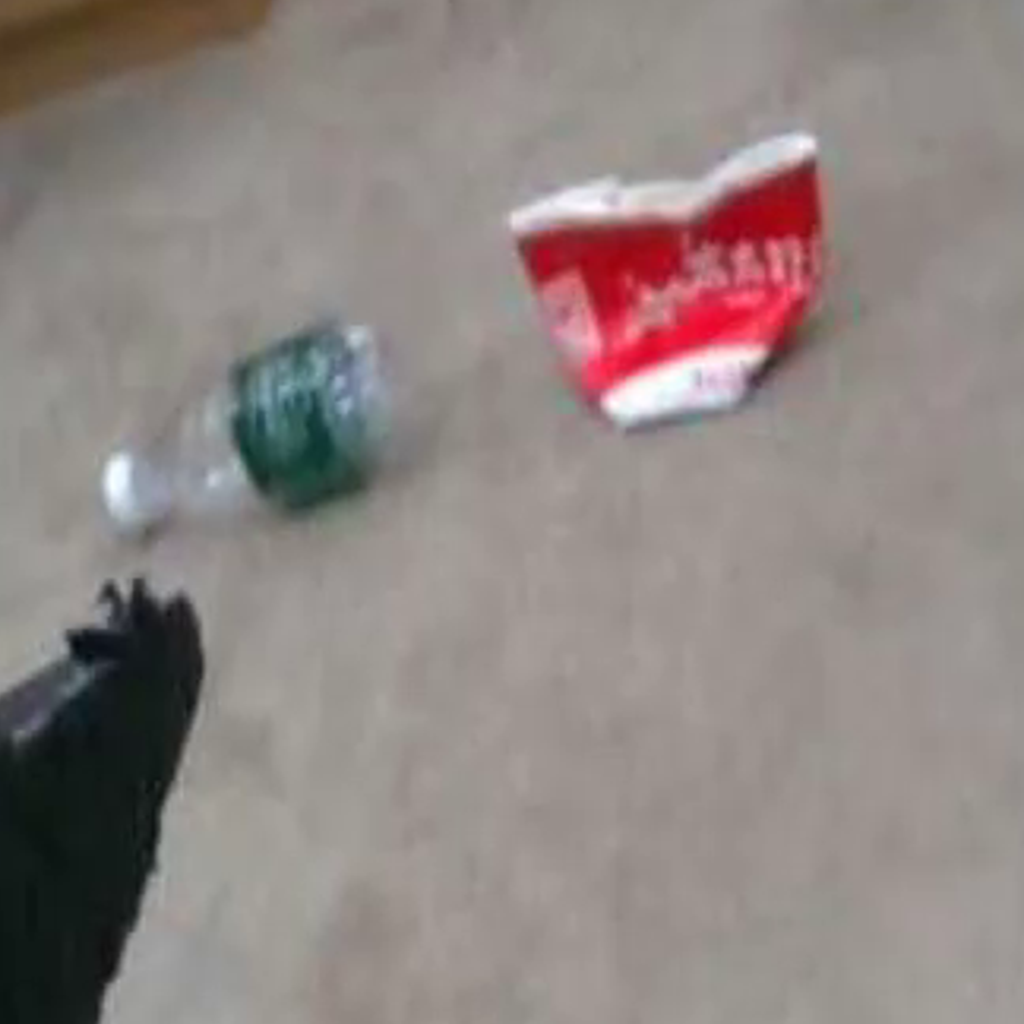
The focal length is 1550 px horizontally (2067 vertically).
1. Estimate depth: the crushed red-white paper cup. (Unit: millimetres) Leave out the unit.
795
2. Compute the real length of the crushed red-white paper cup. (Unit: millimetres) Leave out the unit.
149
